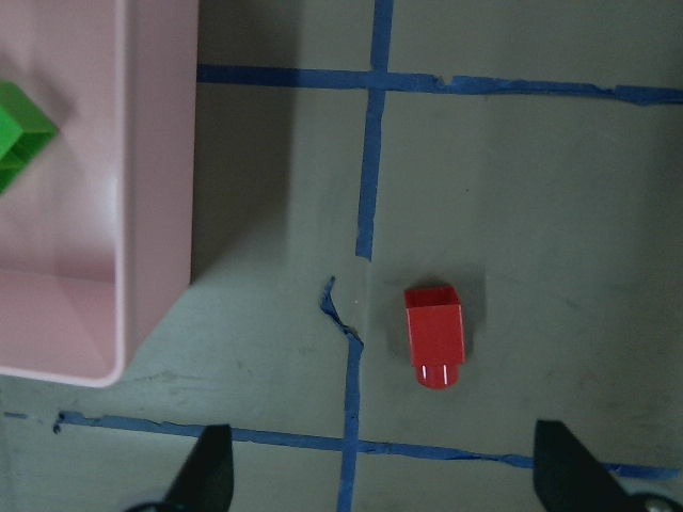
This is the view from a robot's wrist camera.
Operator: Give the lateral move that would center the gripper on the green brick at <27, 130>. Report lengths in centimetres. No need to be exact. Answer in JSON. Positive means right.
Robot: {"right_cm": -18}
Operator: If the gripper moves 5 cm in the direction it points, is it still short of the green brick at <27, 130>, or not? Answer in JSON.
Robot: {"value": true}
